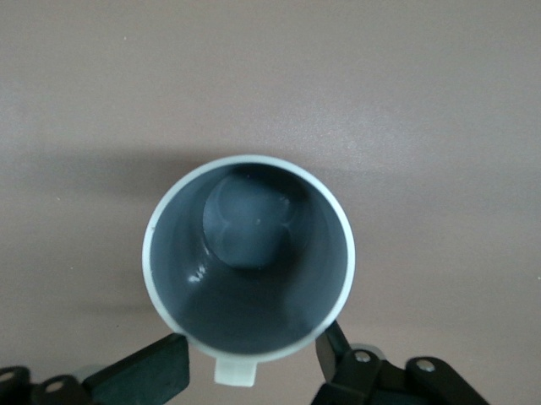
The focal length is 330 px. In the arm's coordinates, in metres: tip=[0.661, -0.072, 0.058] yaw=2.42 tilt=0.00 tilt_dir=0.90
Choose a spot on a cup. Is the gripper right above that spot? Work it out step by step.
Cup: at (249, 270)
Where the gripper would land: (251, 322)
Error right in the image ≈ -0.004 m
Error up in the image ≈ 0.012 m
Image right, in the arm's axes = (cos(yaw), sin(yaw)) = (cos(2.42), sin(2.42)) = (-0.751, 0.661)
Image up, in the arm's axes = (-sin(yaw), cos(yaw)) = (-0.661, -0.751)
Move = error right × image right + error up × image up = -0.004 × (-0.751, 0.661) + 0.012 × (-0.661, -0.751) = (-0.005, -0.012) m
Target = tip + move = (0.661, -0.072) + (-0.005, -0.012) = (0.656, -0.084) m
Distance to move = √((-0.005)² + (-0.012)²) = 0.013 m
Lined up (within 0.02 m)? 0.013 < 0.02, so yes
